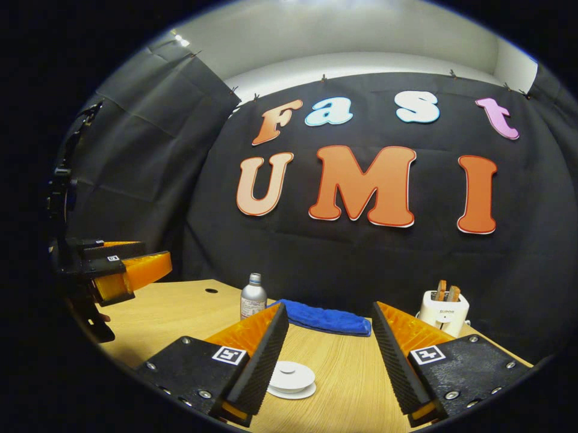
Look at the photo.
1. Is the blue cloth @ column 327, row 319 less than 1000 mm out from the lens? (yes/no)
Yes
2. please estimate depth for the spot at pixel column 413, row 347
62 mm
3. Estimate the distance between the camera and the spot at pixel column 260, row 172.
956 mm
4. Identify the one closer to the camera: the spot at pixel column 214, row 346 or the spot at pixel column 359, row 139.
The spot at pixel column 214, row 346
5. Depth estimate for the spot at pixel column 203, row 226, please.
1102 mm
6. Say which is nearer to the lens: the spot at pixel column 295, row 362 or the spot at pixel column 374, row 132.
The spot at pixel column 295, row 362
